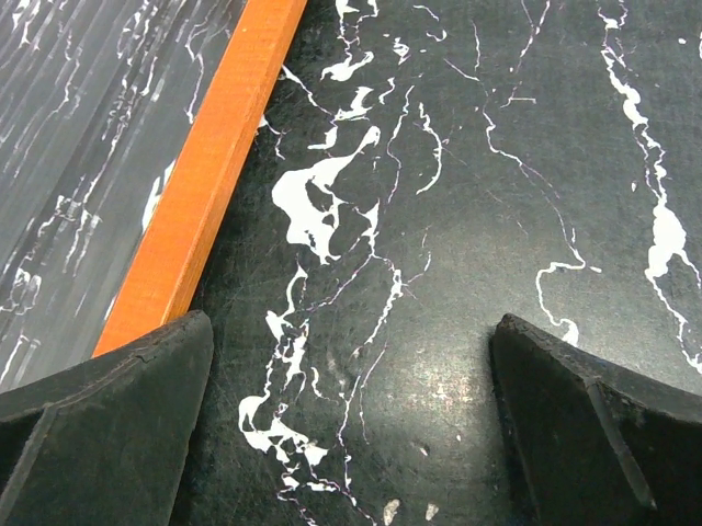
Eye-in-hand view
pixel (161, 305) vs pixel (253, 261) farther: pixel (253, 261)
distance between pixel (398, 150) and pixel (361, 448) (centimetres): 10.7
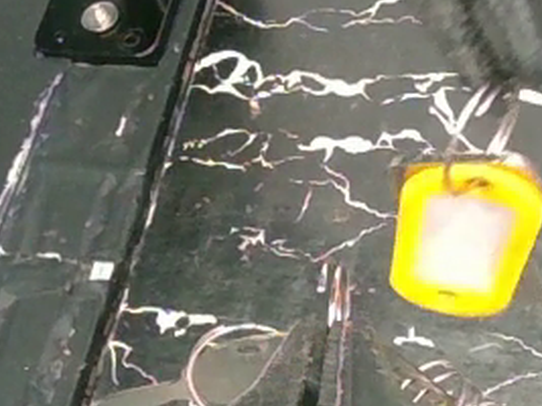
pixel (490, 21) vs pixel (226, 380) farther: pixel (226, 380)
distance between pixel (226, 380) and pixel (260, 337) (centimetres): 2.3
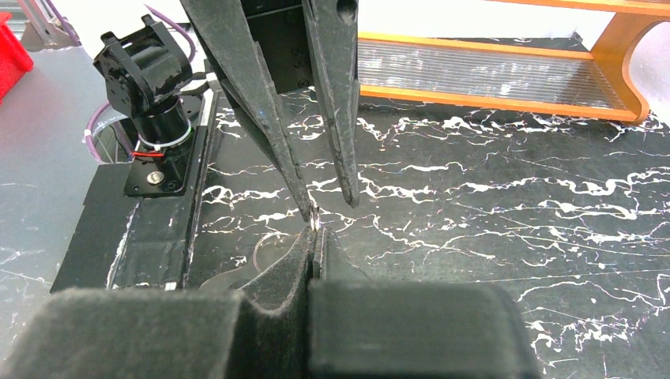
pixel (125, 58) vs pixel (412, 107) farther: pixel (412, 107)
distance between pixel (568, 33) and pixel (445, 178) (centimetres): 56.2
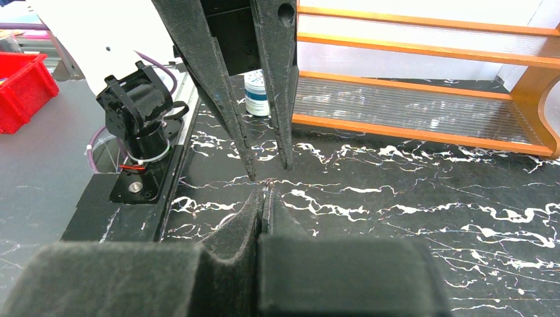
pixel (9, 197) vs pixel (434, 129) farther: pixel (434, 129)
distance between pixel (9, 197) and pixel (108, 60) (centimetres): 25.9
